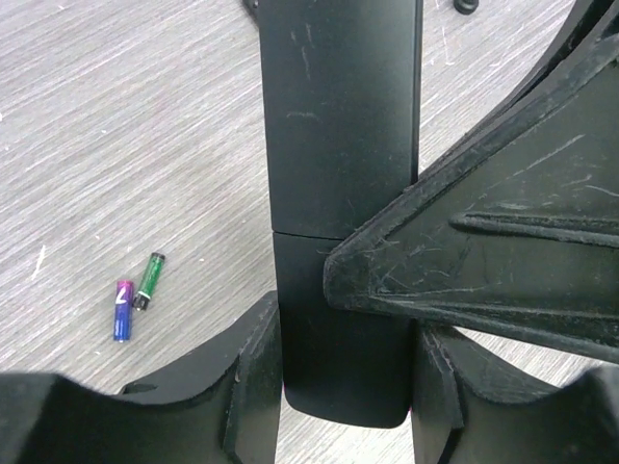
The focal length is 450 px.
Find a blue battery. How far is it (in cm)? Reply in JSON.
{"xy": [124, 285], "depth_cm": 32.3}
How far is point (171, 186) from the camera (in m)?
0.358
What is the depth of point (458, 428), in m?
0.074
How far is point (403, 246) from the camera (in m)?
0.102
